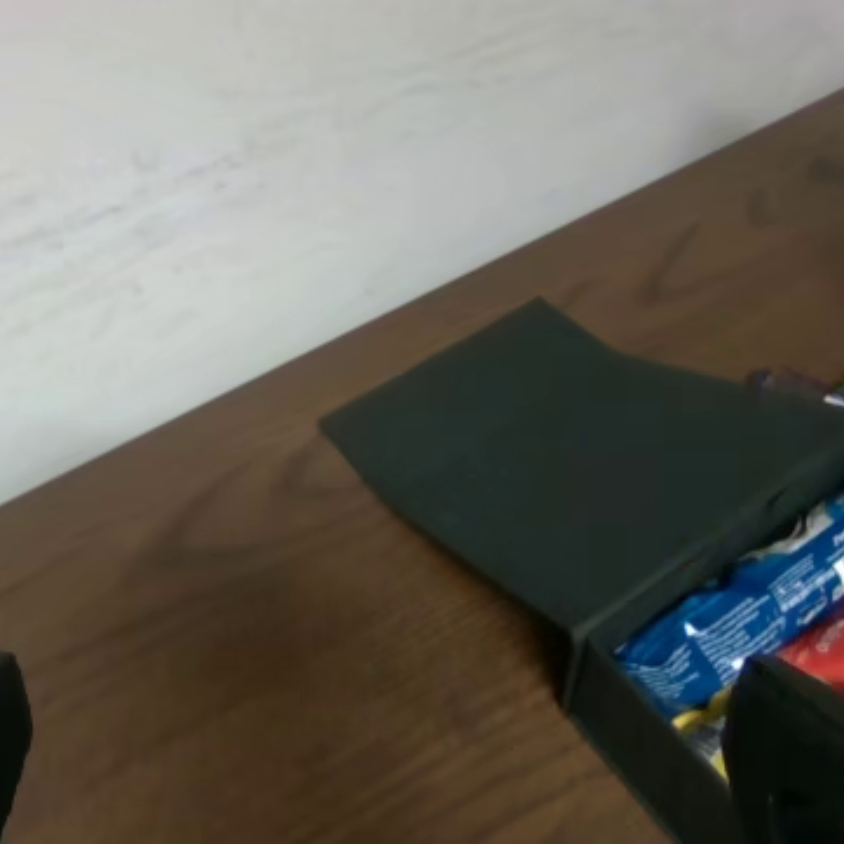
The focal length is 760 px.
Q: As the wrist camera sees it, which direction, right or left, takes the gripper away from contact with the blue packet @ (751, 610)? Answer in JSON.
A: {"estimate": "left"}
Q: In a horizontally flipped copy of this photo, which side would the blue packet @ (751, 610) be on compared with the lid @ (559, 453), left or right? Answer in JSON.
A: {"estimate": "left"}
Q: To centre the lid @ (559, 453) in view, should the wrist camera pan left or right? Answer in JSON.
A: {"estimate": "right"}
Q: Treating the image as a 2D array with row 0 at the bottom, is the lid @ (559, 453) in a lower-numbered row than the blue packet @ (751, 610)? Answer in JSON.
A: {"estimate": "no"}
